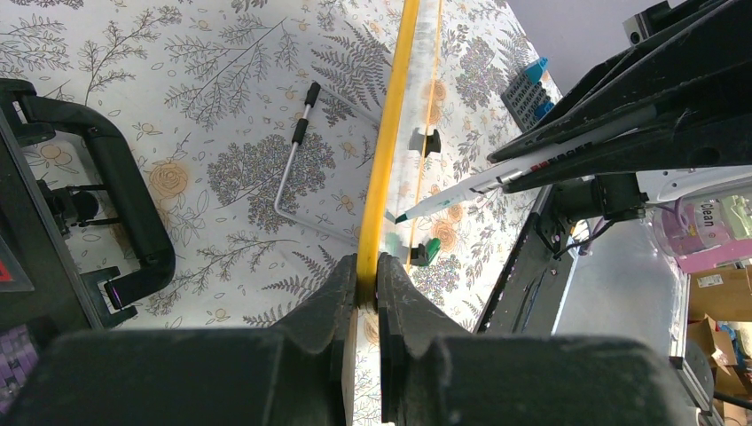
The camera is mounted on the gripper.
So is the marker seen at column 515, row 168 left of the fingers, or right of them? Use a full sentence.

With respect to the fingers, the marker seen at column 515, row 168 is located on the right.

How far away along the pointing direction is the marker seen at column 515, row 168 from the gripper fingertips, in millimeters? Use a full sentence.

Ignoring sideways offset, the marker seen at column 515, row 168 is ahead of the fingertips along the tool axis by 49 mm.

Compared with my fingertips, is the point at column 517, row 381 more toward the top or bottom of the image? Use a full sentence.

The point at column 517, row 381 is nearer the bottom of the image than the fingertips.

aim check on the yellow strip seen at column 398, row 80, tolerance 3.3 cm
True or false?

False

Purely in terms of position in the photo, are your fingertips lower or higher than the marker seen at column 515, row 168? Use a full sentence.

The fingertips are lower in the photo.

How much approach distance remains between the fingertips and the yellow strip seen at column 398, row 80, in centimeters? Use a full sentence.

Depth-wise, along the approach, the yellow strip seen at column 398, row 80 lies in front of the fingers by 4.8 cm.

